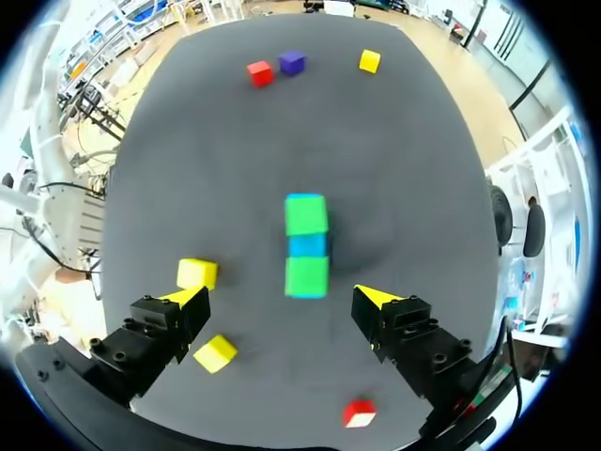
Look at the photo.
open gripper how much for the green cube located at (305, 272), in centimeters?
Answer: It measures about 3.3 centimeters.
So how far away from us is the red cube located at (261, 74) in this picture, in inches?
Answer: It's about 9.5 inches away.
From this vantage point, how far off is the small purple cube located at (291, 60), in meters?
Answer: About 0.234 meters.
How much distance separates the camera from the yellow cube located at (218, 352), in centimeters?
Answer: It's about 16.5 centimeters away.
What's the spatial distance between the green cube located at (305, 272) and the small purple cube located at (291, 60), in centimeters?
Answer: It comes to 29.7 centimeters.
